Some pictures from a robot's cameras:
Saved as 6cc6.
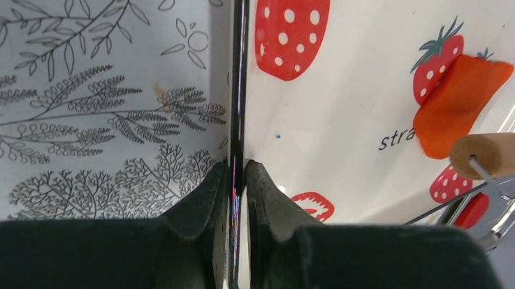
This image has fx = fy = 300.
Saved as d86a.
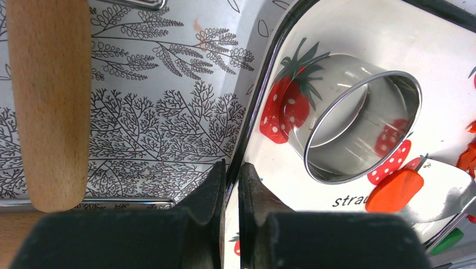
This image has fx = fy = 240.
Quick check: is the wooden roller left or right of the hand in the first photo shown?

Right.

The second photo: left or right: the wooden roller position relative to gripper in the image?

Left.

